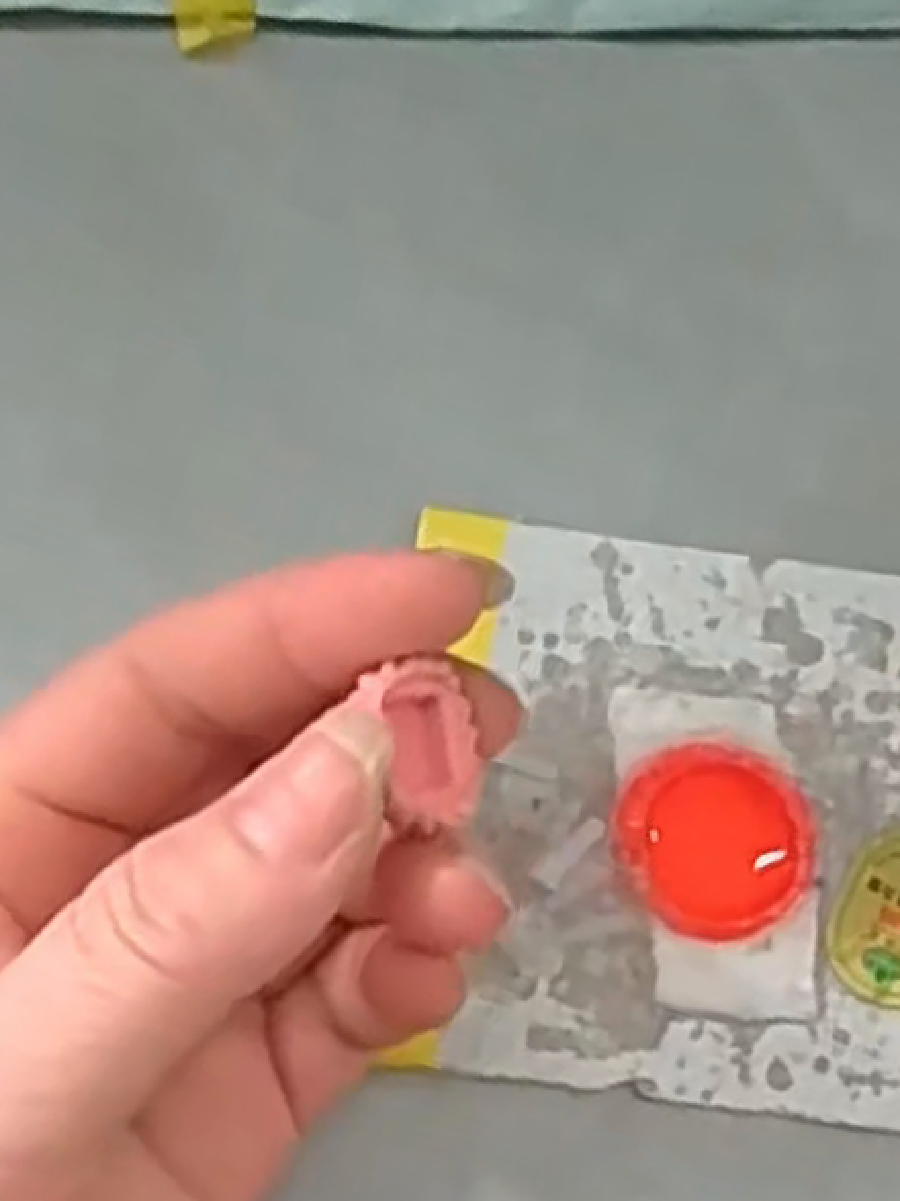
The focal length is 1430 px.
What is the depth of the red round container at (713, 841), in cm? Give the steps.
Edge pixels: (614, 841), (815, 841)
True span ≈ 3.2 cm
Apparent span = 815 - 614 = 201 px
Depth = focal length · true span / apparent span = 1430 · 3.2 / 201 = 22.8 cm
